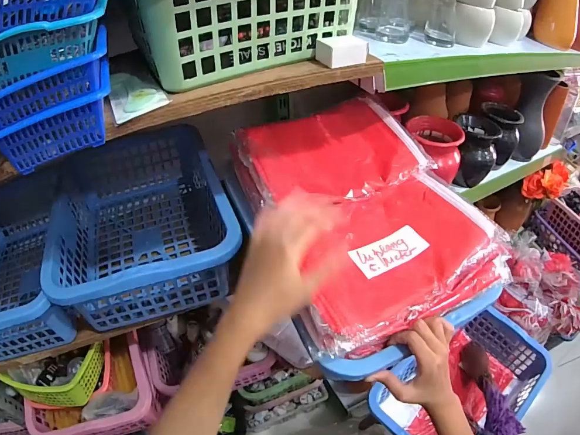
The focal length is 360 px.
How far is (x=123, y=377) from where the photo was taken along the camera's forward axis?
2.250 feet

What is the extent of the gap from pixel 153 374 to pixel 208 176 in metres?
0.511

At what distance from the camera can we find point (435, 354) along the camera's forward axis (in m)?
0.357

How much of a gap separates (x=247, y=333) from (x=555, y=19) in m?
0.937

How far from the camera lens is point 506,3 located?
0.526m

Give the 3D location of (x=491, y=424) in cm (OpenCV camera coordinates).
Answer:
(39.9, 43.2, 55.8)

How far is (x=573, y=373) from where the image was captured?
1.197 meters

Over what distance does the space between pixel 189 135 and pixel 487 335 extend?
2.961 ft

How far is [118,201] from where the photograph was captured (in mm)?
743

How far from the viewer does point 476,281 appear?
401mm

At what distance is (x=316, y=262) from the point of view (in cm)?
35.1

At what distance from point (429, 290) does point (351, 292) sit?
9.5 centimetres

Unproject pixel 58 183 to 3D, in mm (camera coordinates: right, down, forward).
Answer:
(-510, -67, 667)

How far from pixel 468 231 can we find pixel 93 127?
1.495 feet

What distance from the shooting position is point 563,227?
1.047 metres

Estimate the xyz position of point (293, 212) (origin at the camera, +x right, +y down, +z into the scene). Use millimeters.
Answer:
(3, -5, 381)

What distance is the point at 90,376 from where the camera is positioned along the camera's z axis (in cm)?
56.4

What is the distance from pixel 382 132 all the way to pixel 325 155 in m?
0.103

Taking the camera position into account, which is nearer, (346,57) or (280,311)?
(280,311)
